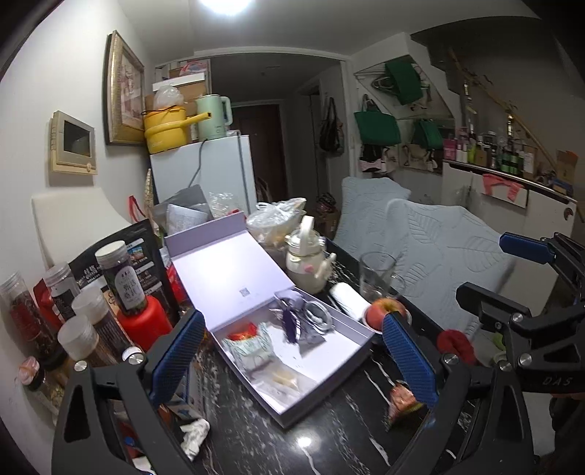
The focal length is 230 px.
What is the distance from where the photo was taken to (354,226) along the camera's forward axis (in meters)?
1.048

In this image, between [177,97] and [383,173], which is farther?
[383,173]

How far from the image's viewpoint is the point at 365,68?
4.966 ft

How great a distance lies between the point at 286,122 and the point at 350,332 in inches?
154.16

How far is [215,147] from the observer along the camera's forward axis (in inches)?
38.36

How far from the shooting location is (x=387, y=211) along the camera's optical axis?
654 millimetres

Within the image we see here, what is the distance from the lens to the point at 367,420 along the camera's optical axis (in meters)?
0.256

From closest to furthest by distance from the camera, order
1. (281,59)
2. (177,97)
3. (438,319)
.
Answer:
1. (438,319)
2. (177,97)
3. (281,59)

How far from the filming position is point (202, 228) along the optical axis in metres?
0.528

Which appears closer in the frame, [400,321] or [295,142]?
[400,321]

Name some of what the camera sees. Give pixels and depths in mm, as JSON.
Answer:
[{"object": "dark marble counter", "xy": [329, 431], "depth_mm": 249}, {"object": "open lavender box", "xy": [351, 329], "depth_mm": 407}]

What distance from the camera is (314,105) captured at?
2.722 m

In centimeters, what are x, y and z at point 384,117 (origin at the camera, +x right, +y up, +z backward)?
(86.3, 119.5, -169.6)

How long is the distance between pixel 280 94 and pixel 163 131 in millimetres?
3036

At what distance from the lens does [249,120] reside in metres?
3.418

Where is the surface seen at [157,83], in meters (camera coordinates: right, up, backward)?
(-0.737, 0.904, -0.823)

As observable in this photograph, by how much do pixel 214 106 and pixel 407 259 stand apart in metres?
1.082

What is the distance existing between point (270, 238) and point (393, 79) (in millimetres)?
2213
